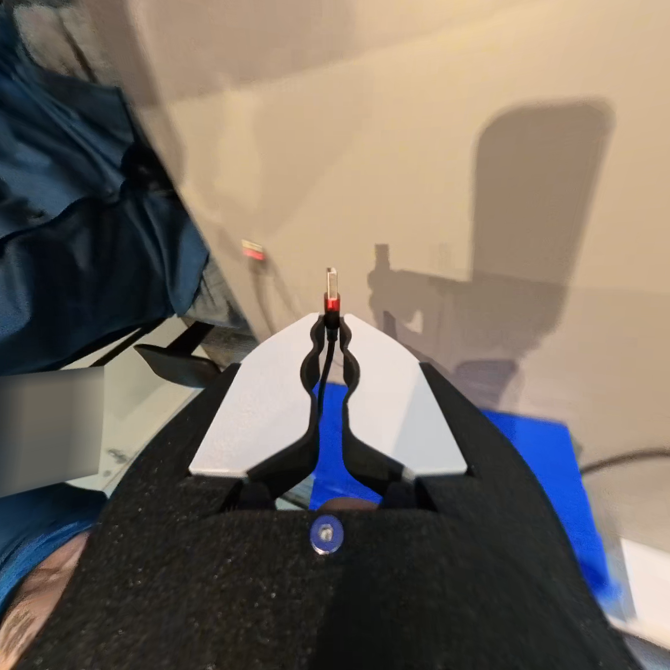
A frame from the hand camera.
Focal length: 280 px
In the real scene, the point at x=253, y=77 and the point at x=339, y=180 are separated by 6.8 cm, point to point.
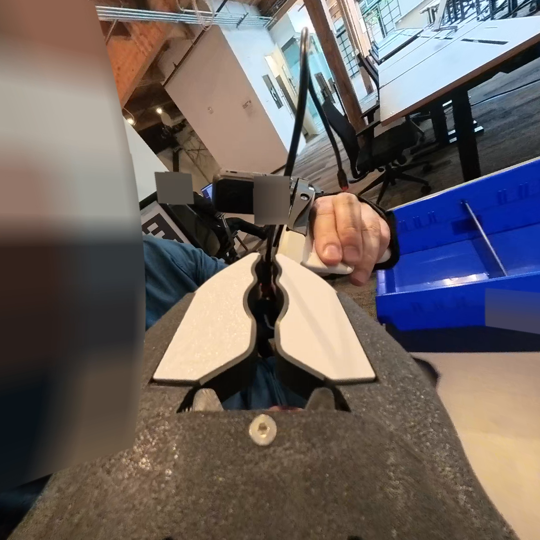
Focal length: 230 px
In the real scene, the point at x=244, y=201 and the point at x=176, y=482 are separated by 23.5 cm, point to point.
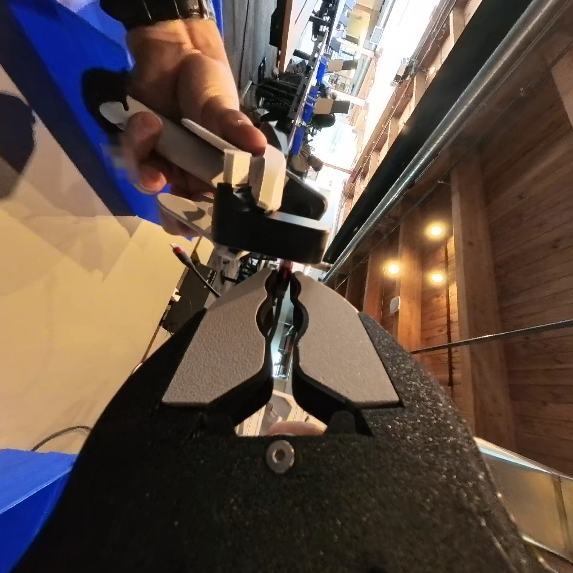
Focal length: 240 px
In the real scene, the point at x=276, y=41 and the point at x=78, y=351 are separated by 191.5 cm, point to point.
